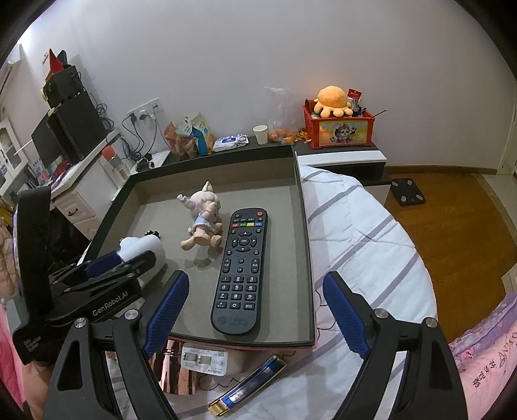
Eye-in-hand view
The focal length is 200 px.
Side to side, the width of the remote is about 1.7 inches.
In camera coordinates, the remote has a depth of 6.5 inches.
Of the red box and the blue-gold bar, the lower depth value goes to the blue-gold bar.
